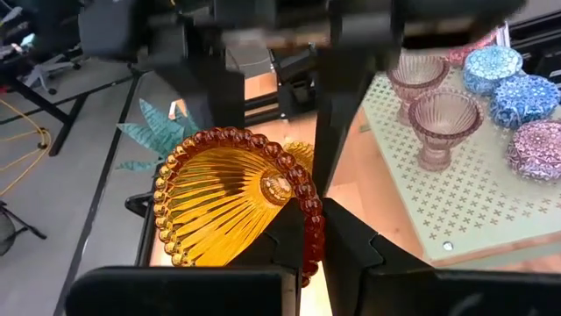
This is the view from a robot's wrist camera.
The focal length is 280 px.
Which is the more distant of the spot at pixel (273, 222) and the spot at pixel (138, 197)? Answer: the spot at pixel (138, 197)
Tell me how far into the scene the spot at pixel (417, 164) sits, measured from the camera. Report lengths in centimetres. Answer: 36.2cm
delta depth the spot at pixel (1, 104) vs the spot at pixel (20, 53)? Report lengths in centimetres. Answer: 156.1cm
